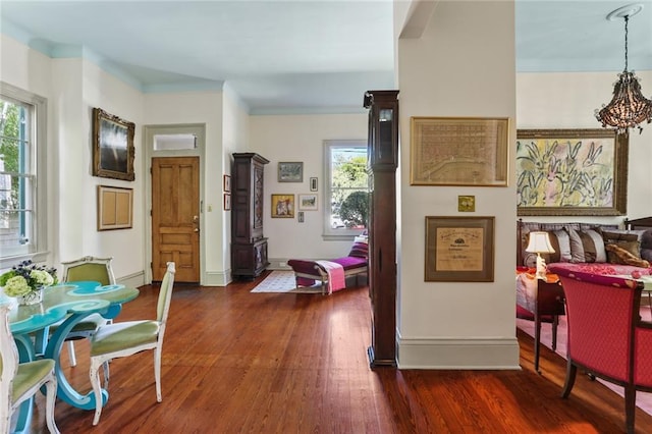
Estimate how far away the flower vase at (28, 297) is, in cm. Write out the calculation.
Edge pixels: (18, 295), (43, 295)
True span ≈ 15.5 cm
Span in pixels = 43 − 18 = 25 px
Focal length ≈ 340 px
Distance = focal length × true span ÷ span in pixels = 340 × 15.5 ÷ 25 = 210.8 cm
